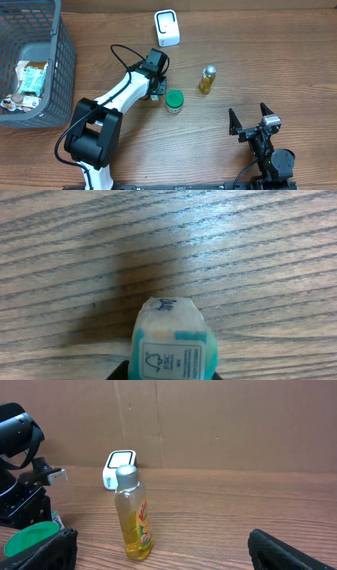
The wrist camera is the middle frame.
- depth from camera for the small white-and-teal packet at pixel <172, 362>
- approximately 6.2 cm
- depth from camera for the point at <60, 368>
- approximately 11.4 cm
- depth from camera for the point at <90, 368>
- approximately 11.5 cm
